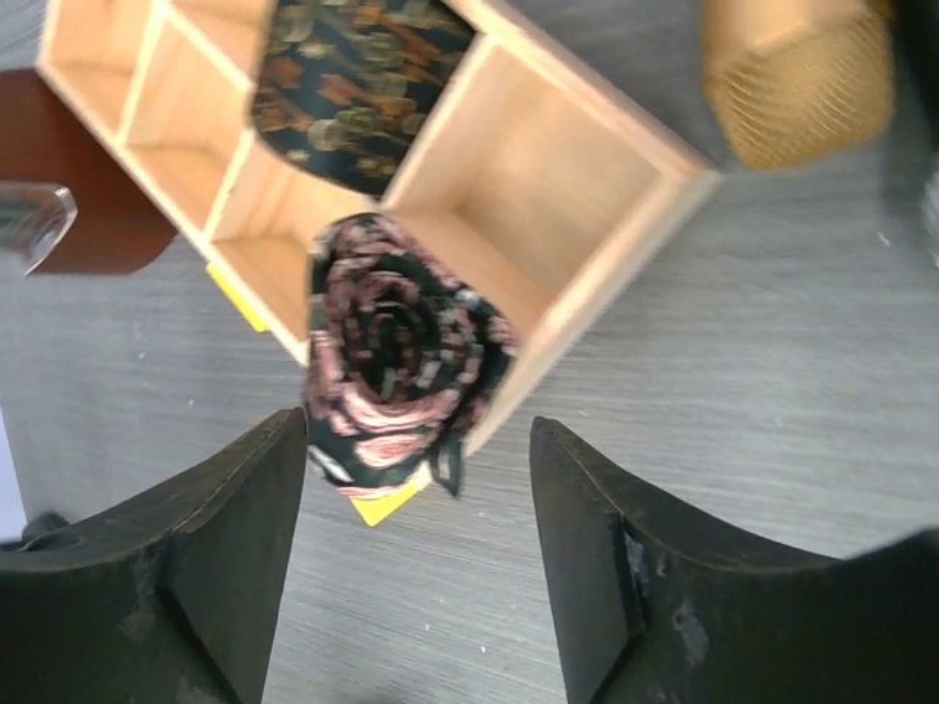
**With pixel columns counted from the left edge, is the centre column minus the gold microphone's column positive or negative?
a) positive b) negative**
b)

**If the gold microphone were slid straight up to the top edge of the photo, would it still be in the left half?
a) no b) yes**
a)

